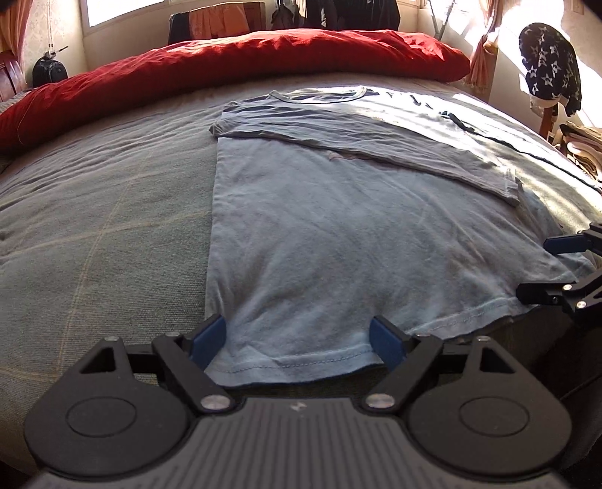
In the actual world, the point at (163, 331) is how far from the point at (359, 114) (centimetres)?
40.1 cm
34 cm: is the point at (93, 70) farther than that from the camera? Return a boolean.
true
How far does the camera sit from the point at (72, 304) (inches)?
6.3 in
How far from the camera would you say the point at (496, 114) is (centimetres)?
54.7 cm
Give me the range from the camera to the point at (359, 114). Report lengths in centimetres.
39.3 cm
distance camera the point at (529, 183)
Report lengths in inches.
11.0 in
